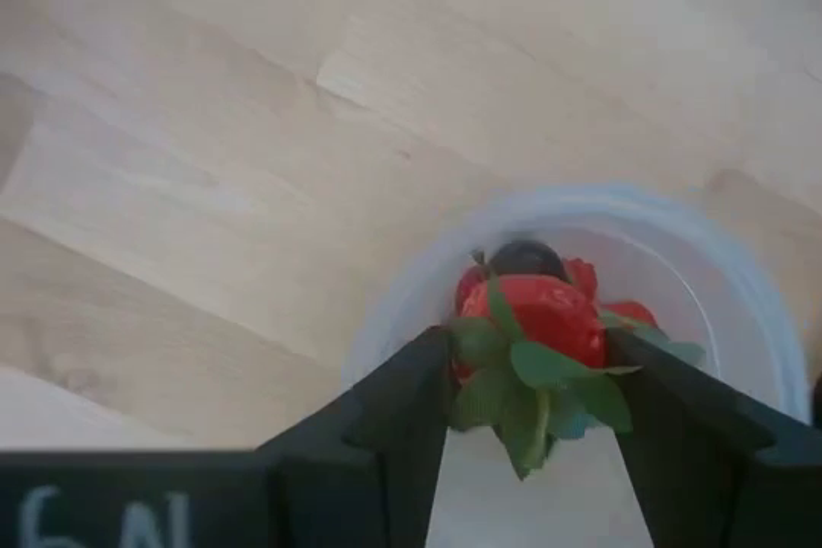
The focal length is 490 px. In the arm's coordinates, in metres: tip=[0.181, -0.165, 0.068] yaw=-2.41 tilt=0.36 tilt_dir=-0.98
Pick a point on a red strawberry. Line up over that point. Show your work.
Red strawberry: pixel (536, 318)
Where the gripper would land: (533, 356)
Error right in the picture ≈ -0.001 m
Error up in the picture ≈ 0.009 m
Picture right, in the arm's axes = (cos(yaw), sin(yaw)) = (cos(-2.41), sin(-2.41)) = (-0.744, -0.668)
Picture up, in the arm's axes = (-sin(yaw), cos(yaw)) = (0.668, -0.744)
Move = error right * picture right + error up * picture up = -0.001 * (-0.744, -0.668) + 0.009 * (0.668, -0.744) = (0.007, -0.006) m
Target = tip + move = (0.181, -0.165) + (0.007, -0.006) = (0.188, -0.171) m
Distance to move = sqrt(0.007^2 + (-0.006)^2) = 0.009 m
Lined up to begin with (within 0.02 m)? 0.009 < 0.02, so yes
